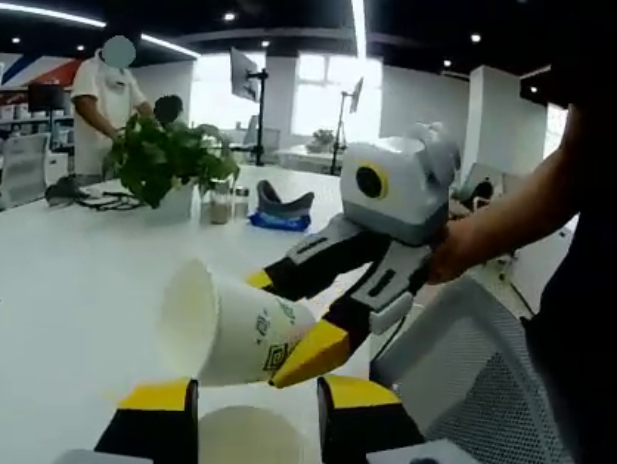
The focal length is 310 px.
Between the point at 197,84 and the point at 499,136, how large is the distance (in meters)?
5.527

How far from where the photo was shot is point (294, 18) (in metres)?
4.211

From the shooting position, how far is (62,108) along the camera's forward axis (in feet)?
9.494

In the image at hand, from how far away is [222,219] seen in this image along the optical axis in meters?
0.875

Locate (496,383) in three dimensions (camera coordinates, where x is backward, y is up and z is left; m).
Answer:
(-0.232, -0.139, -0.186)

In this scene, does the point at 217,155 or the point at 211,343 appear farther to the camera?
the point at 217,155

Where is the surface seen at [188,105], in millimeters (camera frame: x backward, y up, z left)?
(-5449, 2503, 2282)

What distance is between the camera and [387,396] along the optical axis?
3.58 inches

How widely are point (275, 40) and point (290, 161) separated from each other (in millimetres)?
3027

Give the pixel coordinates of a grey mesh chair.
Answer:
[484,396]

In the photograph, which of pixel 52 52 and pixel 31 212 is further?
pixel 52 52

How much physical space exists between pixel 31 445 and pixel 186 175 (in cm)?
75.3

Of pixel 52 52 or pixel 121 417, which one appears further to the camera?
pixel 52 52

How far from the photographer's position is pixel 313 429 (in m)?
0.287

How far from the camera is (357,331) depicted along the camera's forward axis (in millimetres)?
178

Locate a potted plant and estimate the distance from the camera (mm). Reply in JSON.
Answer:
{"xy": [163, 157], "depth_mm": 710}

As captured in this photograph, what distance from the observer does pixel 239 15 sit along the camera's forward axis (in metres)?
4.079

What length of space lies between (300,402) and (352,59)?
5809 mm

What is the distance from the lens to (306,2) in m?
3.671
